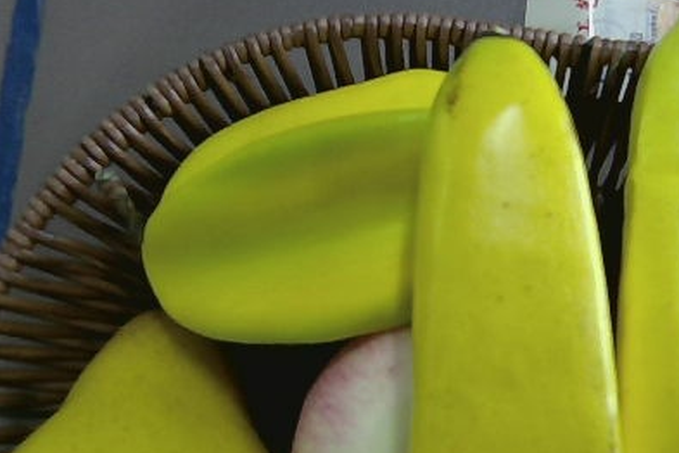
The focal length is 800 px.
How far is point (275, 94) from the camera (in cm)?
22.2
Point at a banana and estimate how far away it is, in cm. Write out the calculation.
Position in the image: (515, 429)
Opposite edges: (414, 341), (610, 337)
Size in the image = sqrt((610 - 414)^2 + (341 - 337)^2) = 196 px
Real size: about 3.5 cm
Distance from the camera = focal length * real size / size in the image = 800 * 3.5 / 196 = 14.3 cm
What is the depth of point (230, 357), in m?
0.201
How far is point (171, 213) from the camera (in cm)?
18.7
